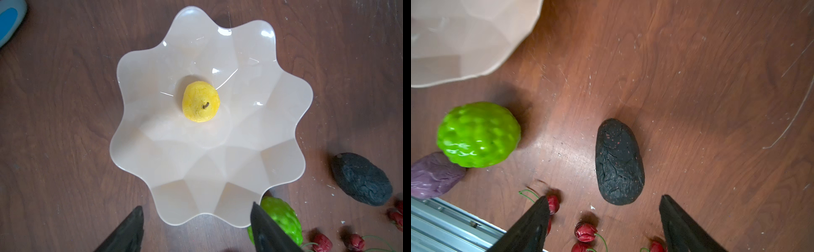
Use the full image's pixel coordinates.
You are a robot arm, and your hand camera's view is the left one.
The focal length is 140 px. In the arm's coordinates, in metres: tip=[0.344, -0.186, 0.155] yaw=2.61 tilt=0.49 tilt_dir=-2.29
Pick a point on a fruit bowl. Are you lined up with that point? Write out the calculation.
Fruit bowl: pixel (251, 54)
Where the gripper would land: (189, 165)
Gap right in the picture ≈ 0.092 m
Gap up in the picture ≈ 0.156 m
Picture right, in the arm's axes = (cos(yaw), sin(yaw)) = (cos(2.61), sin(2.61)) = (-0.862, 0.507)
Picture up, in the arm's axes = (-sin(yaw), cos(yaw)) = (-0.507, -0.862)
Move = gap right · picture right + gap up · picture up = 0.092 · (-0.862, 0.507) + 0.156 · (-0.507, -0.862) = (-0.158, -0.088) m
Target = tip + move = (0.344, -0.186) + (-0.158, -0.088) = (0.186, -0.274) m
Length of the move = √((-0.158)² + (-0.088)²) = 0.181 m
Lined up (within 0.02 m)? 0.181 ≥ 0.02, so no
